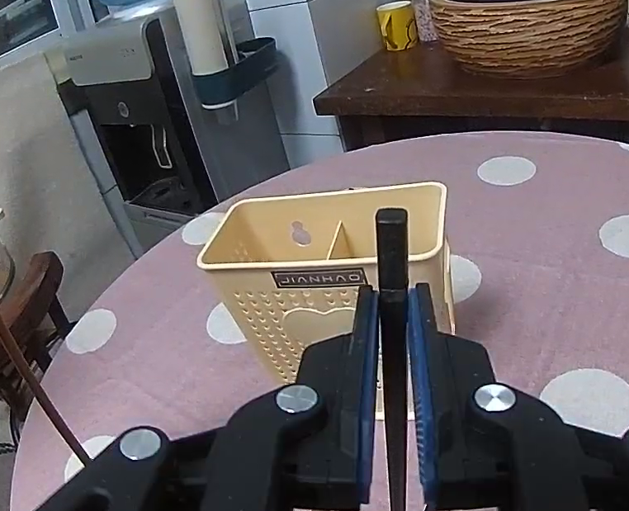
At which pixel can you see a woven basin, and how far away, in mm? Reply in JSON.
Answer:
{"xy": [536, 22], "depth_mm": 673}

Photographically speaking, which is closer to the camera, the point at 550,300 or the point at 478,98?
the point at 550,300

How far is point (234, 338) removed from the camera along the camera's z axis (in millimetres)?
470

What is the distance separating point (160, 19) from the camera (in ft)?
2.672

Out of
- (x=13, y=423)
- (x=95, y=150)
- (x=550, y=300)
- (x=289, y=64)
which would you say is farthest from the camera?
(x=95, y=150)

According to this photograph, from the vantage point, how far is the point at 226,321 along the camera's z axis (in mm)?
493

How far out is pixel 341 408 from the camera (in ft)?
0.267

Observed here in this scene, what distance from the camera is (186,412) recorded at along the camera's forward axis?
41.1 cm

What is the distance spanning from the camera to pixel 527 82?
75.5 centimetres

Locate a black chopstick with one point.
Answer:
[393, 381]

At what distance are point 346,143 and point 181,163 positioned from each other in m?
0.357

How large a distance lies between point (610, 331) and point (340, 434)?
35.1 centimetres

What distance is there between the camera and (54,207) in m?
1.059

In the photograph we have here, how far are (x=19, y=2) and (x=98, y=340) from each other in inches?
35.35

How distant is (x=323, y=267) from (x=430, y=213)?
81mm

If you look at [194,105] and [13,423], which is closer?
[13,423]

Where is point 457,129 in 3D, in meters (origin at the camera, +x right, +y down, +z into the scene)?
(0.252, -0.221, 0.850)

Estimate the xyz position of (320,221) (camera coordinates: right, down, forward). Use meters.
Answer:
(0.004, -0.022, 0.334)

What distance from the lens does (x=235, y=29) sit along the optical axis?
0.985m
